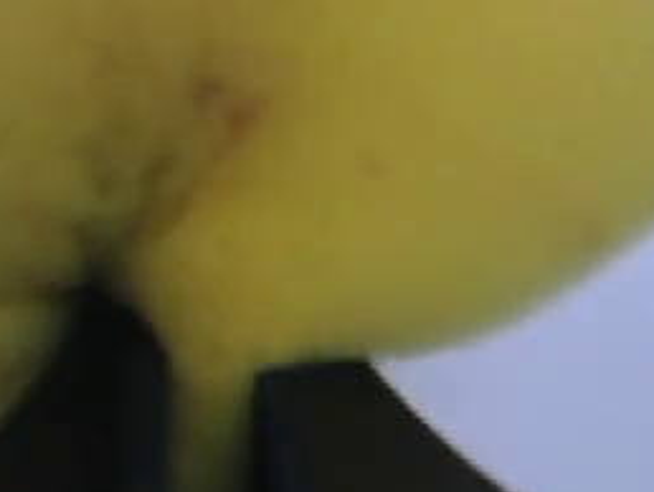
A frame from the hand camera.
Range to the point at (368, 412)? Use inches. 3.5
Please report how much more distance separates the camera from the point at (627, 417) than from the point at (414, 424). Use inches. 4.5
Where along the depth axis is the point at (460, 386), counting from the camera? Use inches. 7.3
